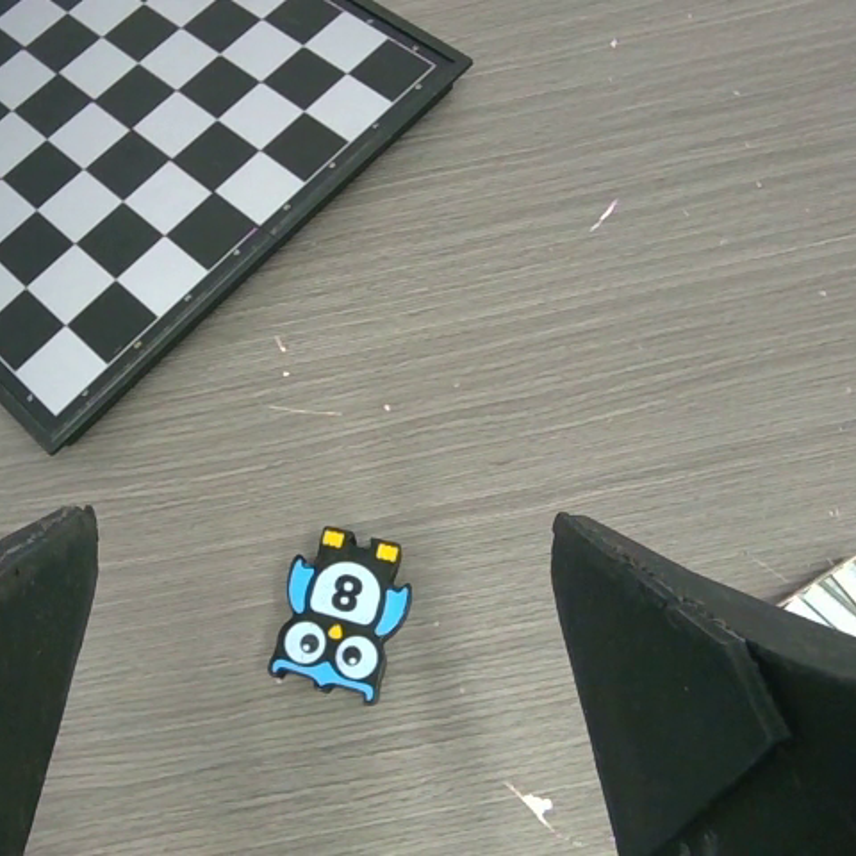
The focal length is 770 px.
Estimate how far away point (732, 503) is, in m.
0.348
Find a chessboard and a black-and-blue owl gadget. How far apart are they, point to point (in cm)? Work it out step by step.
Chessboard: at (115, 179), depth: about 42.7 cm
Black-and-blue owl gadget: at (343, 616), depth: about 33.1 cm
Gap across the image: about 25.3 cm
Depth gap = 42.7 - 33.1 = 9.6 cm
Total distance = sqrt(gap across the image^2 + depth gap^2) = sqrt(25.3^2 + 9.6^2) = 27.1 cm
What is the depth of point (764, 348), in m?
0.373
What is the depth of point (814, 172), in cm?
40.5
